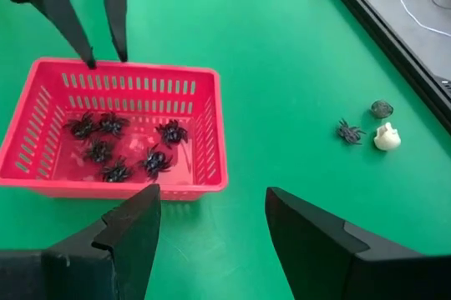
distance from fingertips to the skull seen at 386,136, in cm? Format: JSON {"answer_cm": 26.3}
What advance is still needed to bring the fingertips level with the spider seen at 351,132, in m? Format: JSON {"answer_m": 0.188}
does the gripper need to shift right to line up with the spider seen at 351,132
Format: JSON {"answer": true}
